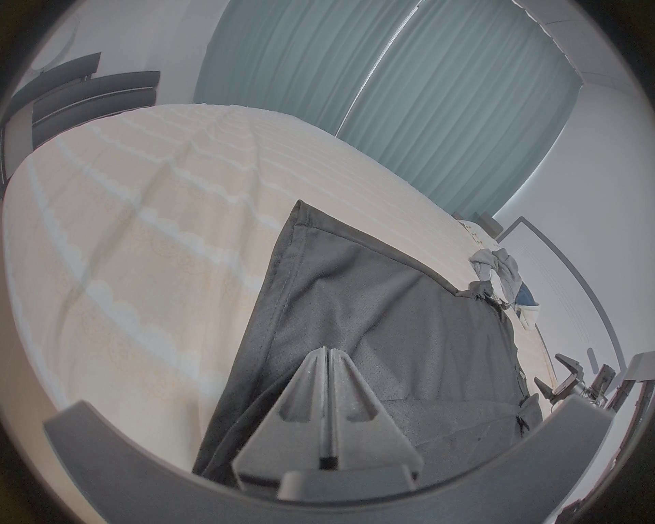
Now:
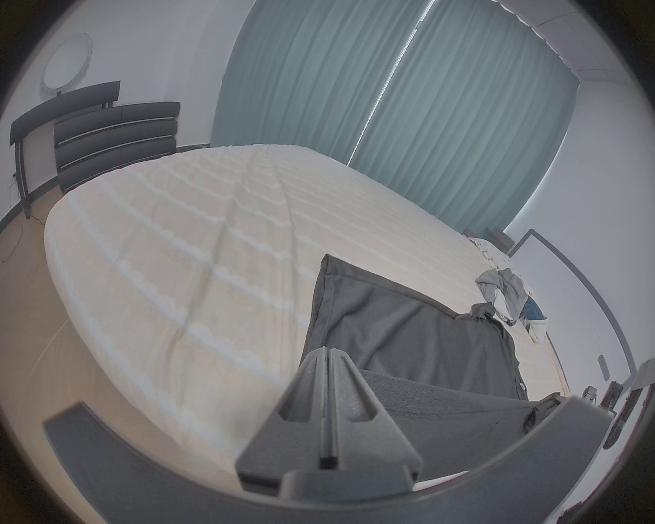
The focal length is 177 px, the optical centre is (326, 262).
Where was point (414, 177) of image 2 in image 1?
[404, 154]
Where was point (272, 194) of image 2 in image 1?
[240, 142]
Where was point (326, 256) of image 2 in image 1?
[299, 202]
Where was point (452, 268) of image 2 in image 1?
[446, 243]
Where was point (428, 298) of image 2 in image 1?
[427, 268]
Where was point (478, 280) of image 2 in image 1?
[472, 259]
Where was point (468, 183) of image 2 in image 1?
[460, 165]
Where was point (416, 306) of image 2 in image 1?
[414, 276]
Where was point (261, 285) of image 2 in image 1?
[197, 231]
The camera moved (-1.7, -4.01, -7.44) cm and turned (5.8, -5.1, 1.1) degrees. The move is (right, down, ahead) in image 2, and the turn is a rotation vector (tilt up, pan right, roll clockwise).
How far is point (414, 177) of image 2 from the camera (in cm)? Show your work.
In image 1: (404, 154)
Lens distortion: too large to triangulate
Depth ≈ 137.7 cm
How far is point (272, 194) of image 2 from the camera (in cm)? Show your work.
In image 1: (240, 142)
Lens distortion: too large to triangulate
Depth ≈ 39.7 cm
